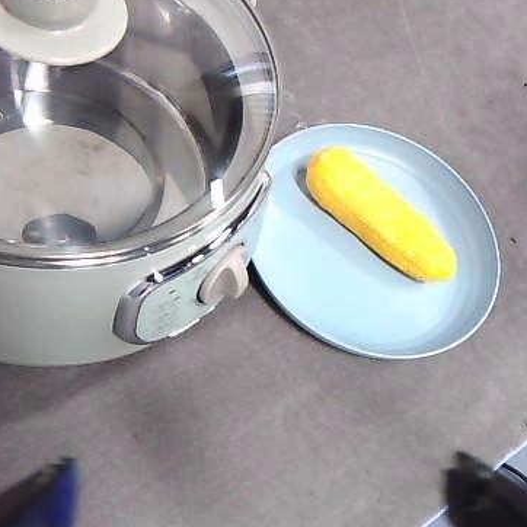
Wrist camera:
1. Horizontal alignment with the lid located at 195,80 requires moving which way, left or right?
left
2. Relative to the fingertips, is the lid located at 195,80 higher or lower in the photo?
higher
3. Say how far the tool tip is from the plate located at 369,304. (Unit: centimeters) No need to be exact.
36 cm
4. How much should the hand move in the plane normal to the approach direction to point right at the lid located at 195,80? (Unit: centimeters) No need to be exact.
left: 4 cm; up: 8 cm
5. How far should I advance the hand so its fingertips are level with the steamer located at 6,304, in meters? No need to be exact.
0.19 m
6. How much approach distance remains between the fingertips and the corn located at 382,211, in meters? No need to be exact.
0.37 m
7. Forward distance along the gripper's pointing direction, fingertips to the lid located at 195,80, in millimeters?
324 mm
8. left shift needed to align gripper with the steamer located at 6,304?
yes
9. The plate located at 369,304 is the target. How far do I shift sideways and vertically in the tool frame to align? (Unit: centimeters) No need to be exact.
right: 8 cm; down: 7 cm
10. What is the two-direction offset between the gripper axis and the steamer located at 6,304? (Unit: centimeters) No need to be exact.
left: 12 cm; down: 2 cm
